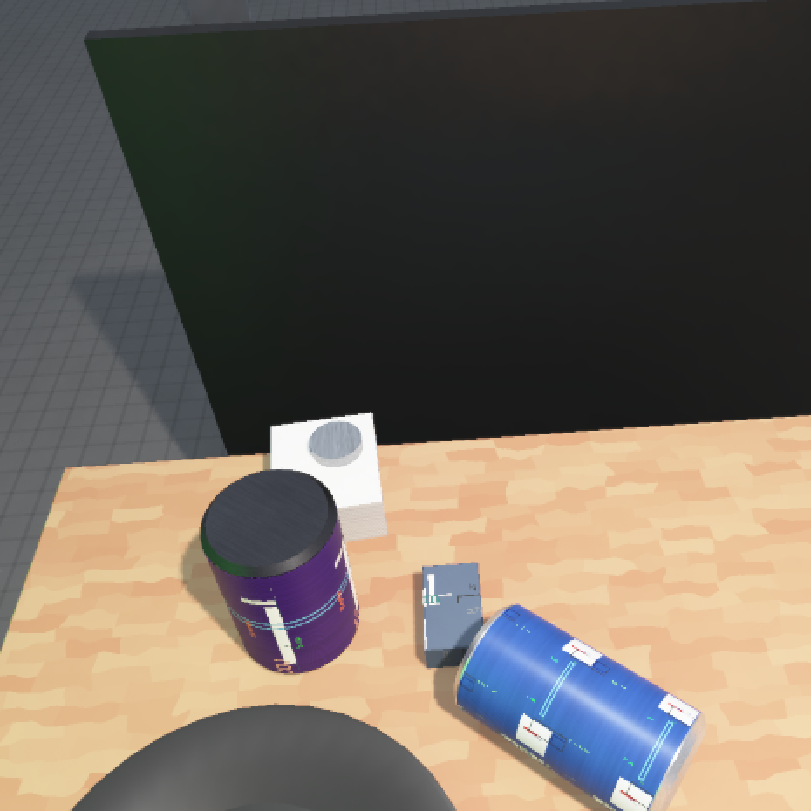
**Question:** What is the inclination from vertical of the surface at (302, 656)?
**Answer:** 0 deg.

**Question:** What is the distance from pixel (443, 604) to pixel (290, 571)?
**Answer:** 11.5cm.

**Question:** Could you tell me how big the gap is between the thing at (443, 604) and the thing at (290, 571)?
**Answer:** 4.1cm.

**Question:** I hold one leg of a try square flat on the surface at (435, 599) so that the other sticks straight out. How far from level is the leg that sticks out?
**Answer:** 90 deg.

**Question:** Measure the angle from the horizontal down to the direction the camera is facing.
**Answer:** 44 deg.

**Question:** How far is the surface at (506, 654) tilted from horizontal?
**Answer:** 15 deg.

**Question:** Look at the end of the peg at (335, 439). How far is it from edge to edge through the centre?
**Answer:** 3.6cm.

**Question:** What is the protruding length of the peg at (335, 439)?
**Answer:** 0.9cm.

